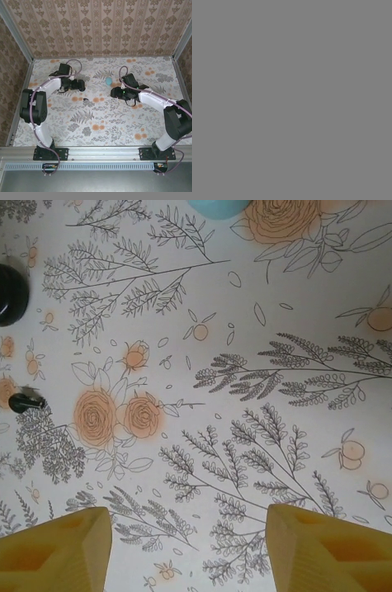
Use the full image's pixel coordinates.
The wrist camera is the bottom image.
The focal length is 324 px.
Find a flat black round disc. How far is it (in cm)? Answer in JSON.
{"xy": [1, 294], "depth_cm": 24.6}
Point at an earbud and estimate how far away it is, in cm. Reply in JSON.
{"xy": [26, 402], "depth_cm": 24.8}
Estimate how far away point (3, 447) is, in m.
0.280
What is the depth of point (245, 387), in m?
0.173
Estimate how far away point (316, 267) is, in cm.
15.4
